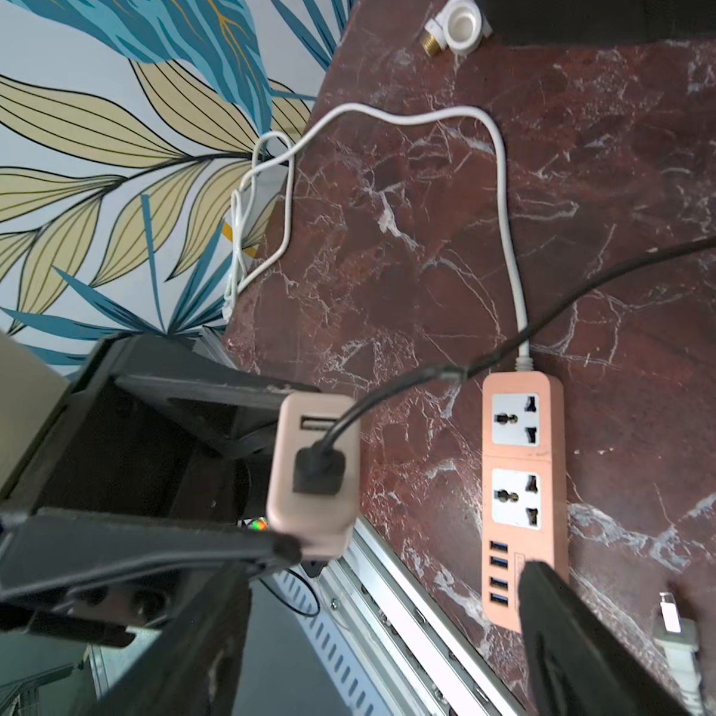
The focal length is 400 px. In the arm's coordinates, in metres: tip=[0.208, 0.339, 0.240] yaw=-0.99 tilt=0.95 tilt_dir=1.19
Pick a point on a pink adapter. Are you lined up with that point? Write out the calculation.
Pink adapter: pixel (314, 514)
Going straight down, the gripper lands at: (597, 511)
Error right in the picture ≈ -0.024 m
Error up in the picture ≈ 0.013 m
Picture right, in the arm's axes = (cos(yaw), sin(yaw)) = (cos(-0.99), sin(-0.99)) = (0.549, -0.836)
Picture up, in the arm's axes = (-sin(yaw), cos(yaw)) = (0.836, 0.549)
Move = error right × picture right + error up × picture up = -0.024 × (0.549, -0.836) + 0.013 × (0.836, 0.549) = (-0.002, 0.027) m
New position = tip + move = (0.208, 0.339) + (-0.002, 0.027) = (0.206, 0.366) m
Distance to move = √((-0.002)² + 0.027²) = 0.027 m
Lined up (within 0.02 m)? 0.027 ≥ 0.02, so no
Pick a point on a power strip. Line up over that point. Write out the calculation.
Power strip: pixel (523, 462)
Going straight down, the gripper lands at: (597, 511)
Error right in the picture ≈ -0.037 m
Error up in the picture ≈ 0.030 m
Picture right, in the arm's axes = (cos(yaw), sin(yaw)) = (cos(-0.99), sin(-0.99)) = (0.549, -0.836)
Picture up, in the arm's axes = (-sin(yaw), cos(yaw)) = (0.836, 0.549)
Move = error right × picture right + error up × picture up = -0.037 × (0.549, -0.836) + 0.030 × (0.836, 0.549) = (0.005, 0.047) m
New position = tip + move = (0.208, 0.339) + (0.005, 0.047) = (0.213, 0.386) m
Distance to move = √(0.005² + 0.047²) = 0.047 m
Already lined up (within 0.02 m)? 0.047 ≥ 0.02, so no
